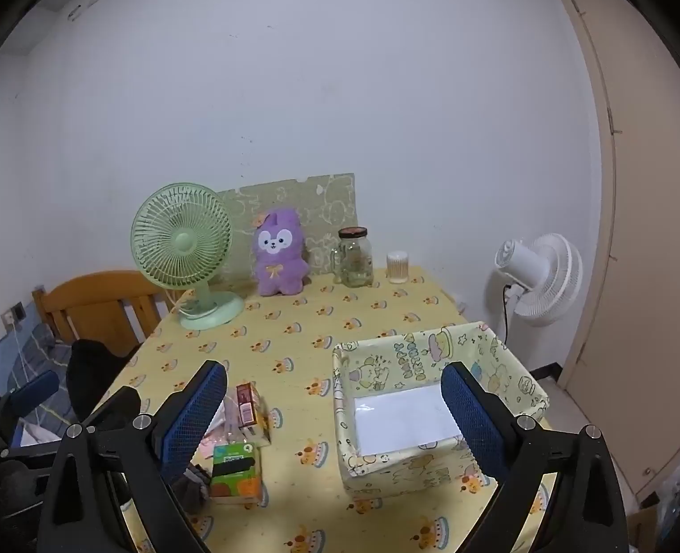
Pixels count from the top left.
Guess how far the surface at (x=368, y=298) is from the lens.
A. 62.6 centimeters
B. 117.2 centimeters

A.

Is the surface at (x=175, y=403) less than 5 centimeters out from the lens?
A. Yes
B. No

B.

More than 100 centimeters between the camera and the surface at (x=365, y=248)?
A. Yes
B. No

B.

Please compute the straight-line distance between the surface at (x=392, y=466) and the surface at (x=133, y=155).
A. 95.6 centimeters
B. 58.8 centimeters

A.

